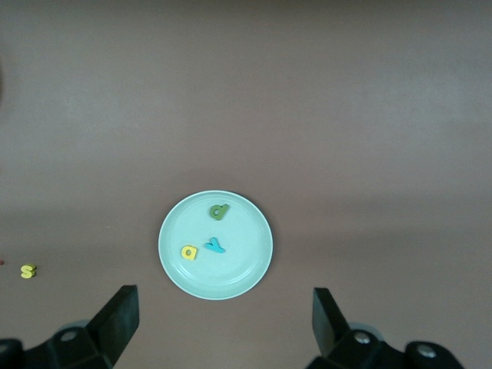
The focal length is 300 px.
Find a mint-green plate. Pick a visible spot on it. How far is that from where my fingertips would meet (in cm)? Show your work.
Where the fingertips would meet: pixel (228, 294), depth ≈ 16.4 cm
Mint-green plate: pixel (217, 276), depth ≈ 54.6 cm
Forward = object depth − fingertip depth = 54.6 − 16.4 = 38.2 cm
Right of the fingertips ≈ -4.4 cm
Down from the fingertips ≈ 10.7 cm
Distance = √(forward² + right² + down²) = √(38.2² + (-4.4)² + 10.7²) = 39.9 cm
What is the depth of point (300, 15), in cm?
49.3
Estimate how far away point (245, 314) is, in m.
0.56
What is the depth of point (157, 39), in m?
0.49
